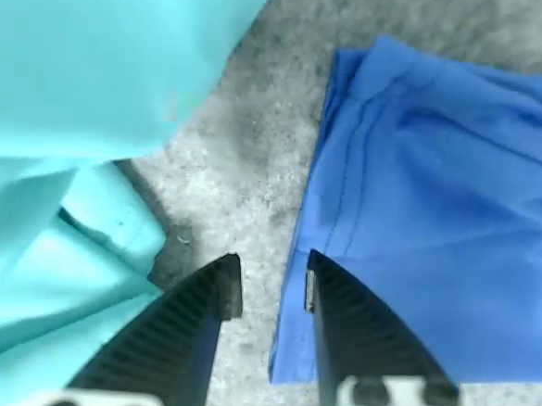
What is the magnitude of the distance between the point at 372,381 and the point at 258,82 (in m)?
0.086

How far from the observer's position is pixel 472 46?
12.3 centimetres

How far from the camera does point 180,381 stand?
0.082 m

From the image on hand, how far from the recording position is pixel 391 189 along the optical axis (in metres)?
0.145

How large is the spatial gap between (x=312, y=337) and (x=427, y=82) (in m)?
0.120

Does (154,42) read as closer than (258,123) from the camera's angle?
Yes

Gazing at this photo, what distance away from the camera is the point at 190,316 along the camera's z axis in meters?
0.100

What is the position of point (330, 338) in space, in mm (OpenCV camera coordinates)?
(13, 30, 92)

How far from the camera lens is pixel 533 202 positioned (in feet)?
0.486

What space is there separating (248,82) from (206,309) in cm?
6.6

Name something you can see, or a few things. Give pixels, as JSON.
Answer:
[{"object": "teal shirt", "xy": [63, 112]}]

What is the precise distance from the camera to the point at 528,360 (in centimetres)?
20.5

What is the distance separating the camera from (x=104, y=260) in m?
0.136

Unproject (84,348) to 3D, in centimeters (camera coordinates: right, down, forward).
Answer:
(-5.9, 4.6, 13.2)

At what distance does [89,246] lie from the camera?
134 mm

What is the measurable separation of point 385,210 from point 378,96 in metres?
0.043

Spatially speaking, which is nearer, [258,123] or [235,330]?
[258,123]

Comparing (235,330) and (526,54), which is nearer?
(526,54)
